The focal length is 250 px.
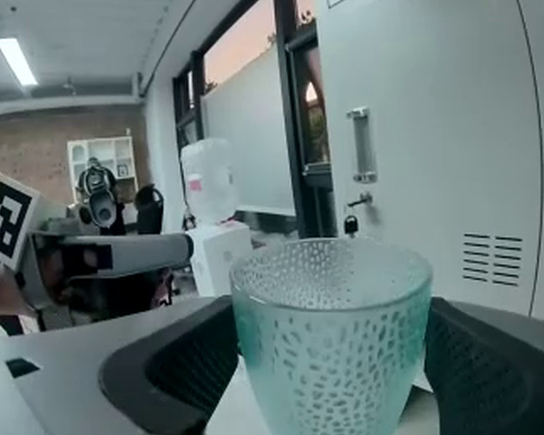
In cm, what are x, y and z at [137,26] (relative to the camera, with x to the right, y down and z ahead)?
(-159.2, -199.0, 224.3)

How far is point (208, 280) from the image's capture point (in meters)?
1.398

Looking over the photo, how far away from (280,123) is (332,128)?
1352 mm

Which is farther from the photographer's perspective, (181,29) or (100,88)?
(100,88)

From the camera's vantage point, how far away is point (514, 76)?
5.86 inches

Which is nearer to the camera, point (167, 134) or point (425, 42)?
point (425, 42)

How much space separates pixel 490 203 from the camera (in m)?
0.207

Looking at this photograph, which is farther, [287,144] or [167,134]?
[167,134]

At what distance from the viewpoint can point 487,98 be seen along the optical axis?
0.179 meters

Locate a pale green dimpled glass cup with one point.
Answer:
[330,346]

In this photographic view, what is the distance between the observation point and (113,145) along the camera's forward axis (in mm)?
3777

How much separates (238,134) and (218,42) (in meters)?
1.054

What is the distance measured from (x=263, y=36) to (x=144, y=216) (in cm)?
154.9

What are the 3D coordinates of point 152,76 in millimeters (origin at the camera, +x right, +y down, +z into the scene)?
(-1812, -1940, 3272)

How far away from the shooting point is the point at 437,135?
238mm

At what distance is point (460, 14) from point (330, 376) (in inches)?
13.11

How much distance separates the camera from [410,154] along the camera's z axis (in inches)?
10.79

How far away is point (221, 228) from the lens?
1390mm
